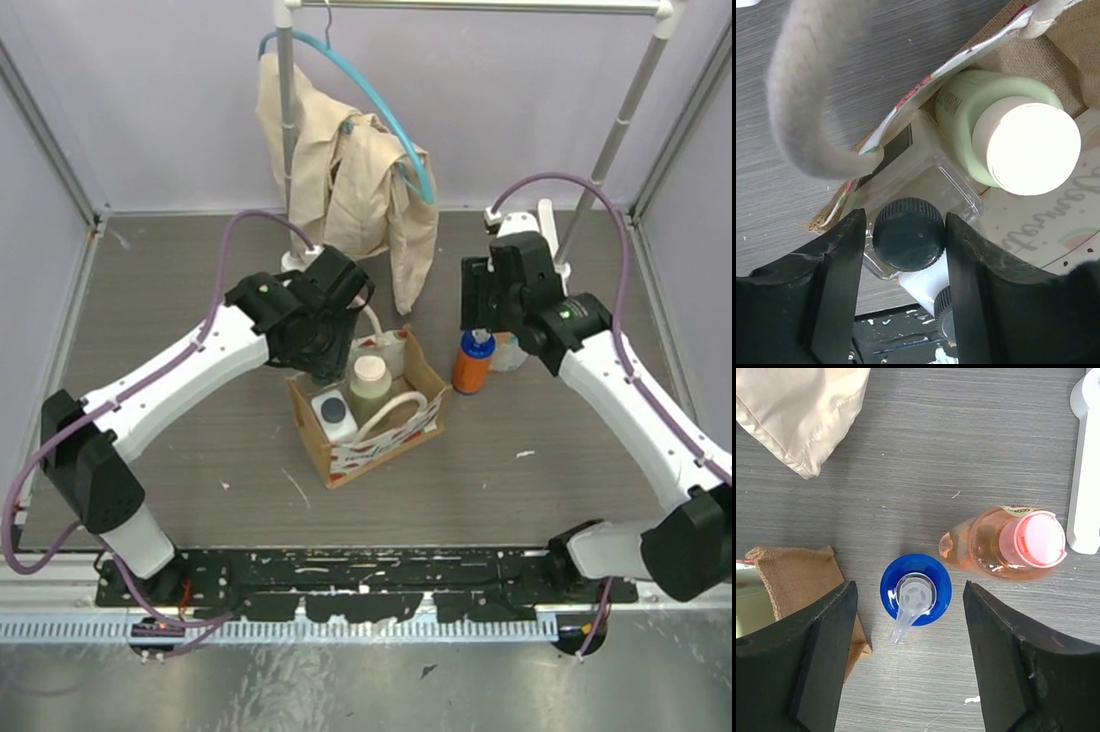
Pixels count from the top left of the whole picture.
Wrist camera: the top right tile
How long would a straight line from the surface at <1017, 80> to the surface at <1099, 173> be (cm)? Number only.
12.2
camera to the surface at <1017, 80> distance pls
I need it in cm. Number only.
16.9
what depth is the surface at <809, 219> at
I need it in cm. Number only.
33.7
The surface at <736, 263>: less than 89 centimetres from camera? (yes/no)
Yes.
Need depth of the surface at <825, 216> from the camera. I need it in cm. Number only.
17.1
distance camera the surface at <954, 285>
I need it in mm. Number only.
118
